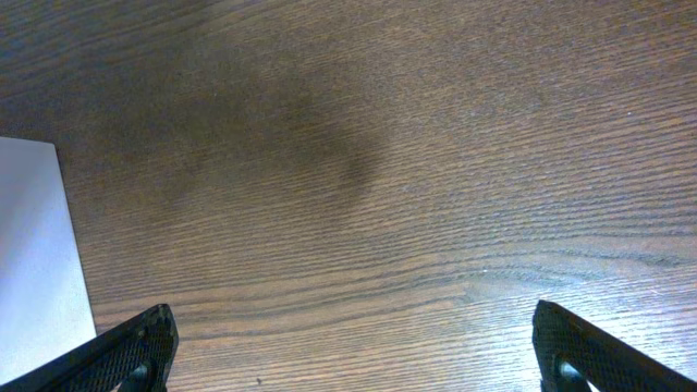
Prompt: Less than 40 cm from the camera: is that where the spot at x=268, y=175 is?
Response: Yes.

Prompt: I'd like the distance from the camera to the spot at x=276, y=262.
Response: About 19.1 cm.

Prompt: Between the spot at x=631, y=255 and the spot at x=88, y=114, what's closest to the camera?
Response: The spot at x=631, y=255.

Prompt: Tell me the distance between the camera and the spot at x=39, y=233.
Response: About 18.6 cm.

Prompt: What's the distance between the spot at x=88, y=114 and the spot at x=508, y=135?
Response: About 23.3 cm.

Prompt: camera to the spot at x=243, y=143 distance pls
Response: About 19.2 cm.

Prompt: Find the depth of the spot at x=508, y=135.
Response: About 17.3 cm.

